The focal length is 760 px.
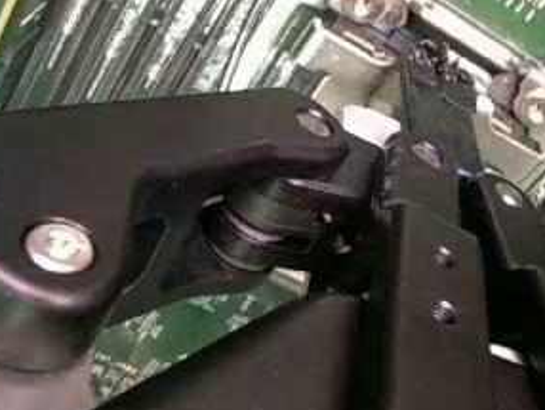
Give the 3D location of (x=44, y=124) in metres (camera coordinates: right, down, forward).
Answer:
(-0.025, -0.009, 0.086)

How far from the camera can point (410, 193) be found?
0.351ft

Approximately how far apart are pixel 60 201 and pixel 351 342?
0.110 feet

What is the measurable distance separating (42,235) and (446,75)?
0.102 meters

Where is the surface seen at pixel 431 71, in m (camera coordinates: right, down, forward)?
(0.033, -0.027, 0.152)

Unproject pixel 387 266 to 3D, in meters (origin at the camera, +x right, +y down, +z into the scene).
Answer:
(0.014, 0.007, 0.088)

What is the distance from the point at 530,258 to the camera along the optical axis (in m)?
0.106

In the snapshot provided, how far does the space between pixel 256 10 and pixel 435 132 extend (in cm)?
5.0

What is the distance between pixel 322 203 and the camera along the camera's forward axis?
0.365 ft

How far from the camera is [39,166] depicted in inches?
3.16

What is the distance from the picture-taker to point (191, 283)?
108 mm

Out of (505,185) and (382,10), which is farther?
(382,10)

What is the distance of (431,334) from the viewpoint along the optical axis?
79 millimetres

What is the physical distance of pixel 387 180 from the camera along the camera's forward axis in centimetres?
11.0

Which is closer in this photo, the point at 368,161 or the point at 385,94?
the point at 368,161

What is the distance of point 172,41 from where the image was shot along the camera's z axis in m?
0.164

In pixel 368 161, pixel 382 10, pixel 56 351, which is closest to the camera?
pixel 56 351

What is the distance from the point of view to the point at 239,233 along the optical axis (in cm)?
11.0

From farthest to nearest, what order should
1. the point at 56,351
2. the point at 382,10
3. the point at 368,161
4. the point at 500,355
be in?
the point at 382,10
the point at 368,161
the point at 500,355
the point at 56,351

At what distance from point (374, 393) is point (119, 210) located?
3.2 centimetres

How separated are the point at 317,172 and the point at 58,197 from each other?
0.042m

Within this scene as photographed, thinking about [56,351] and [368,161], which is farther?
[368,161]

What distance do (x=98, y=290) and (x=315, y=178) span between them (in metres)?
0.046
